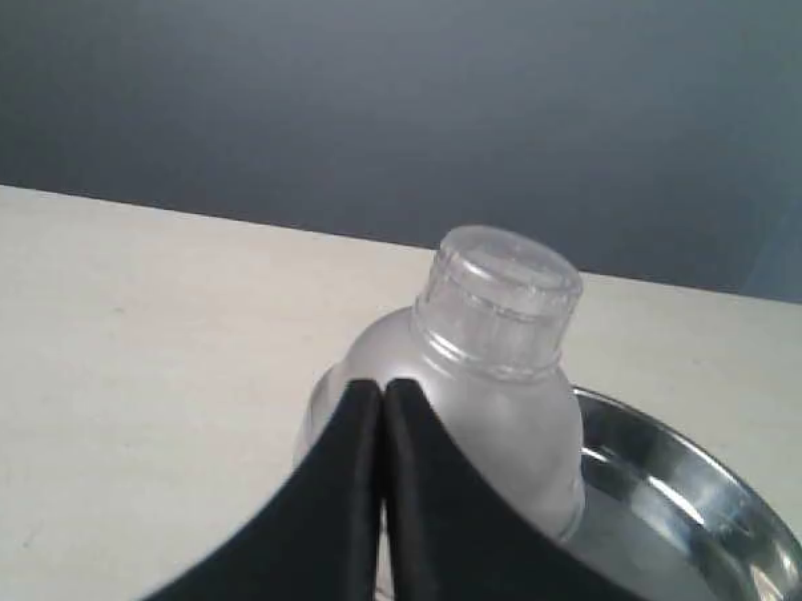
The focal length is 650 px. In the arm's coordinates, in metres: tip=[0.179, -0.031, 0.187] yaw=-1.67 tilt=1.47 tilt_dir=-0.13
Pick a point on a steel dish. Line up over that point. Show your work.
Steel dish: pixel (697, 499)
Going straight down, the gripper lands: below the picture
Offset right in the picture: about 0.280 m
Offset up in the picture: about 0.232 m
Picture right, in the arm's axes = (cos(yaw), sin(yaw)) = (cos(-1.67), sin(-1.67)) = (-0.099, -0.995)
Picture up, in the arm's axes = (-sin(yaw), cos(yaw)) = (0.995, -0.099)
Move = offset right * picture right + offset up * picture up = 0.280 * (-0.099, -0.995) + 0.232 * (0.995, -0.099) = (0.203, -0.302) m
Target = tip + move = (0.179, -0.031) + (0.203, -0.302) = (0.382, -0.333) m
Distance to move = sqrt(0.203^2 + (-0.302)^2) = 0.364 m
Lined up to begin with (within 0.02 m)? 0.364 >= 0.02, so no
